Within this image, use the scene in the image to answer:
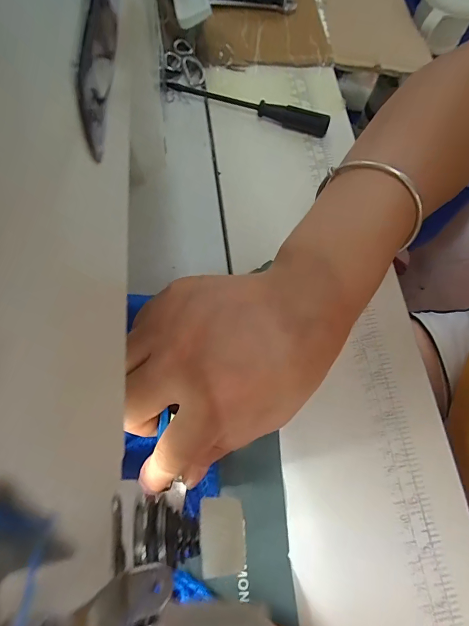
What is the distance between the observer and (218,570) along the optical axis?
203mm

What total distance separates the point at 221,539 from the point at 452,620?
13.3 centimetres

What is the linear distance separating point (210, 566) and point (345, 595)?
0.251 feet

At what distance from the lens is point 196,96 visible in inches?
12.76

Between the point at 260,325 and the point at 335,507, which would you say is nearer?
the point at 260,325

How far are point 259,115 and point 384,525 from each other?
31.8 centimetres

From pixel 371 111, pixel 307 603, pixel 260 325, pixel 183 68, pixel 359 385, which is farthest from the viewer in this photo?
pixel 371 111

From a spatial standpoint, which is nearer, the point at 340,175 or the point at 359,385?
the point at 340,175

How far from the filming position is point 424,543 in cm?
21.7

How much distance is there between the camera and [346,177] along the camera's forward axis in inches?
8.32

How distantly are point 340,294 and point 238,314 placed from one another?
0.050 meters

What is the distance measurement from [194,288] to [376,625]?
0.205 metres

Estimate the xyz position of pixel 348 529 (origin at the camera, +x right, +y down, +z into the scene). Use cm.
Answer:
(6.6, 12.6, 21.7)

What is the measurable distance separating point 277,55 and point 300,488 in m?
0.363

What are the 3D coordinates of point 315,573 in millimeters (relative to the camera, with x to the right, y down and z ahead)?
(46, 146, 209)

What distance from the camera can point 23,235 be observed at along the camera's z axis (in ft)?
0.739

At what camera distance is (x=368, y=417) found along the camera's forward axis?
9.43 inches

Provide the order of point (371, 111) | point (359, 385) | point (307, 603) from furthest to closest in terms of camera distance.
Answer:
point (371, 111)
point (359, 385)
point (307, 603)

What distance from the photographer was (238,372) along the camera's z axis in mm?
148

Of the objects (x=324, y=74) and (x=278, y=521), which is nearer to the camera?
(x=278, y=521)

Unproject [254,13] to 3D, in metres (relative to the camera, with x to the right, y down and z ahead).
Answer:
(0.019, -0.283, 0.353)

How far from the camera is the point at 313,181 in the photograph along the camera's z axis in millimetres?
305

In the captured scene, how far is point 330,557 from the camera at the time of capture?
0.213 meters
